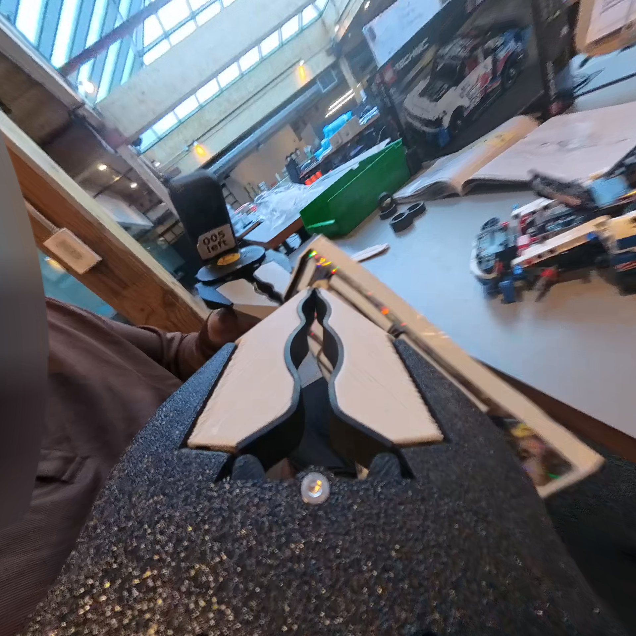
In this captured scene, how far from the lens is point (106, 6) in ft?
12.597

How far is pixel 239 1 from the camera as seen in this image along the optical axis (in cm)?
428.7

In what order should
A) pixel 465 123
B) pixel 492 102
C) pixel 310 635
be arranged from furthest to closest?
pixel 465 123 > pixel 492 102 > pixel 310 635

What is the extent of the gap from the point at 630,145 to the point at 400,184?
499mm

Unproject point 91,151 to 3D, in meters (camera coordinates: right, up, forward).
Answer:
(-3.618, 2.656, 4.258)

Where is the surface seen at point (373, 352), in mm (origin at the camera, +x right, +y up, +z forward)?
(19, -12, 92)

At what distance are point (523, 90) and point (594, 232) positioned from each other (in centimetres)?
48.9

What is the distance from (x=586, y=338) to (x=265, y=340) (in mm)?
232

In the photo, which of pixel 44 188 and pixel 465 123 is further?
pixel 44 188

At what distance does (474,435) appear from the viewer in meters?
0.066

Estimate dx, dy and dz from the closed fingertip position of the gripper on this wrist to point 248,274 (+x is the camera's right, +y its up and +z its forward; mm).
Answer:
(-69, 30, 115)

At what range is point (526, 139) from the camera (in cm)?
46.4

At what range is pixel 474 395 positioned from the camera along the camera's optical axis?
0.123 metres

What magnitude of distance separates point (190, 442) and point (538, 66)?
2.374 feet

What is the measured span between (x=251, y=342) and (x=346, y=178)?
0.929 meters

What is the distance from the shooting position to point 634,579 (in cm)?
22.3

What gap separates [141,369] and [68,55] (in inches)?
257.80

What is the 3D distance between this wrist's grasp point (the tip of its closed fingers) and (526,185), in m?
0.420

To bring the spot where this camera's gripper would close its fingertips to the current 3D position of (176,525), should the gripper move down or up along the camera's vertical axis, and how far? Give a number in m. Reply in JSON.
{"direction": "down", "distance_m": 0.050}

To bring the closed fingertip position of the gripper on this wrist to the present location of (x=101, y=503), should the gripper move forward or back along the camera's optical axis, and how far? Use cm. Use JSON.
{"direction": "back", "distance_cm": 10.0}

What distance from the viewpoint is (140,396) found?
1.042 ft

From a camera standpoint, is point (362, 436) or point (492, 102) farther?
point (492, 102)

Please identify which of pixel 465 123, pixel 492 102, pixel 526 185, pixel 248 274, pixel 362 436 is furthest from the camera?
pixel 465 123

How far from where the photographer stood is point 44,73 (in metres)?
2.879

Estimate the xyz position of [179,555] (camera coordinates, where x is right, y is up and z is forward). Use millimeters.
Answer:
(-22, -38, 43)

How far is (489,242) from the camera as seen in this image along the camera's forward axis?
0.902 ft

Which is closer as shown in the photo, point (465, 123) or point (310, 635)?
point (310, 635)
